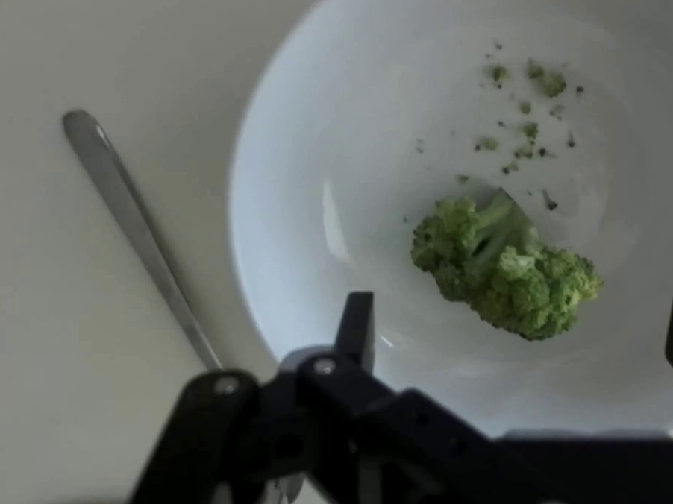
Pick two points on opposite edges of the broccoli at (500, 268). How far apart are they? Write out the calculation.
Physical size ~ 3.7 cm
Endpoints: (470, 307), (534, 227)
Size in the image = sqrt((534 - 470)**2 + (307 - 227)**2) = 102 px
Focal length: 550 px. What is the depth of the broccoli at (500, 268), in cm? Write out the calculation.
Distance from the camera = focal length * physical size / size in the image = 550 * 3.7 / 102 = 20.0 cm
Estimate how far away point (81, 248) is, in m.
0.228
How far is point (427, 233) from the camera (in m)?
0.204
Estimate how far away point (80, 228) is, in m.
0.225
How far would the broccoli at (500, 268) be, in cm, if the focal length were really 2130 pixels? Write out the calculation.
Distance from the camera = focal length * physical size / size in the image = 2130 * 3.7 / 102 = 77.3 cm
